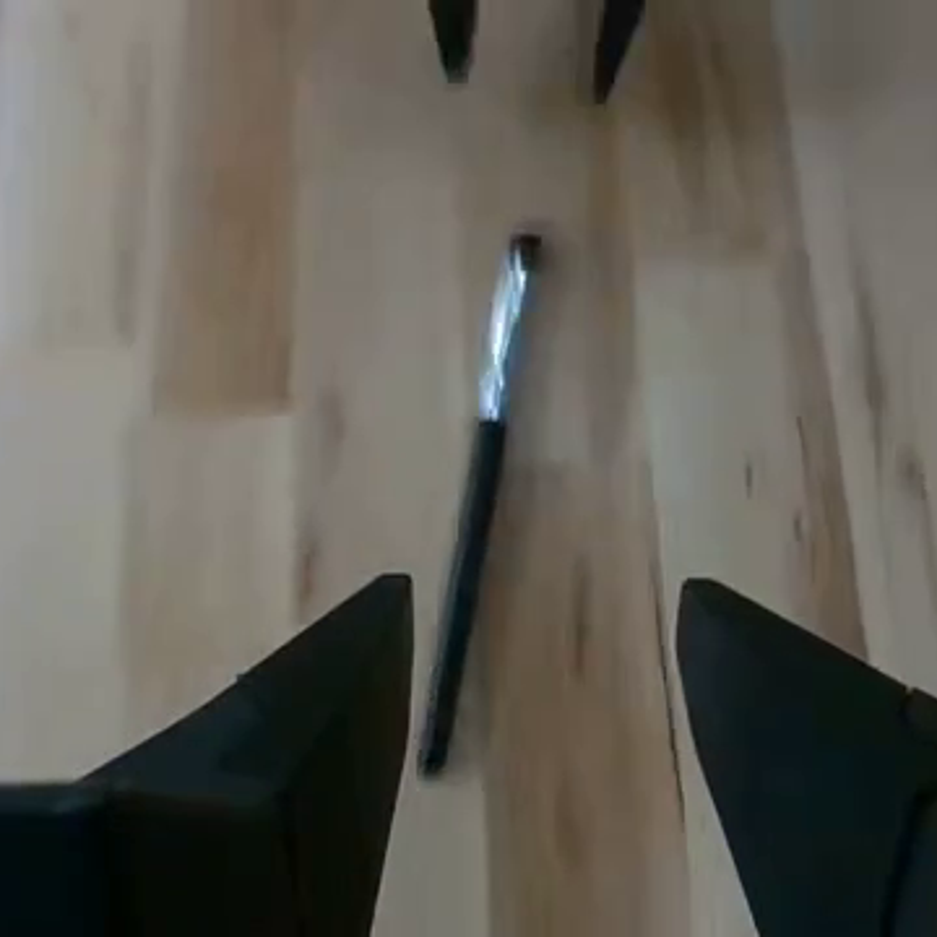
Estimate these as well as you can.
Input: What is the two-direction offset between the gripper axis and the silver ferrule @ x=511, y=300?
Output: left: 0.4 cm; up: 2.4 cm
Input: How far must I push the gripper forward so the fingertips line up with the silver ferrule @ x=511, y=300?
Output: 11.8 cm
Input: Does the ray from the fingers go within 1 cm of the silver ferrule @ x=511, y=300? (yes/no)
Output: no
